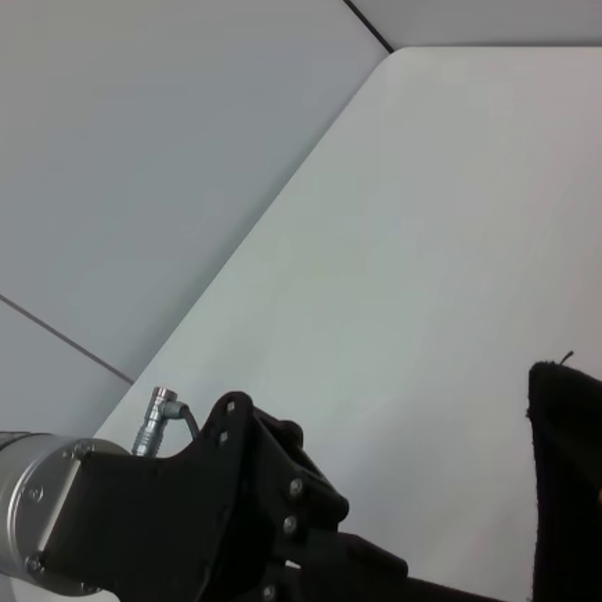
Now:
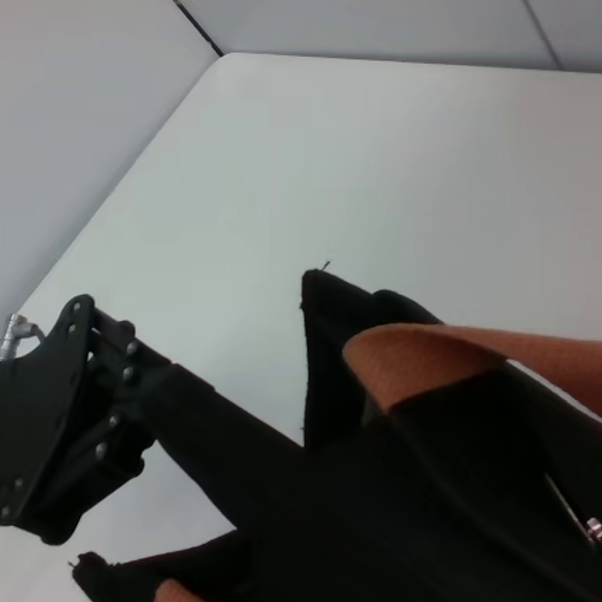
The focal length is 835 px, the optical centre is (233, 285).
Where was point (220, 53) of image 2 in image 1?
[391, 49]
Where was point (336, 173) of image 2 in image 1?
[533, 182]
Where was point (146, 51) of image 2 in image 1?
[309, 51]
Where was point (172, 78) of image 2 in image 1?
[336, 78]
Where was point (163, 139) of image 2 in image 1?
[327, 144]
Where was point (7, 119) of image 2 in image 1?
[165, 129]
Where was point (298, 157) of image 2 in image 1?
[484, 162]
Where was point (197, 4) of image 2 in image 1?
out of view
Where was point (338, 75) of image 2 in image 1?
[531, 67]
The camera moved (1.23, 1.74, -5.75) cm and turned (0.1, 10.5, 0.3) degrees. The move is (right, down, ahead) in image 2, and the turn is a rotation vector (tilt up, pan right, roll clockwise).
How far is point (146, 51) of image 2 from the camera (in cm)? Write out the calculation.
Same point in image 1: (309, 51)
Lens distortion: small
Corrected for the turn = (309, 51) rotated by (-0.1, -10.5, -0.3) degrees = (154, 53)
Shift in x = 154 - 146 = 8 px, too small to triangulate
Depth ≈ 83.8 cm
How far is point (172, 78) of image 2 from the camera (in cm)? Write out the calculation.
Same point in image 1: (336, 78)
Lens distortion: small
Corrected for the turn = (336, 78) rotated by (-0.1, -10.5, -0.3) degrees = (181, 81)
Shift in x = 181 - 172 = 9 px, too small to triangulate
Depth ≈ 86.3 cm
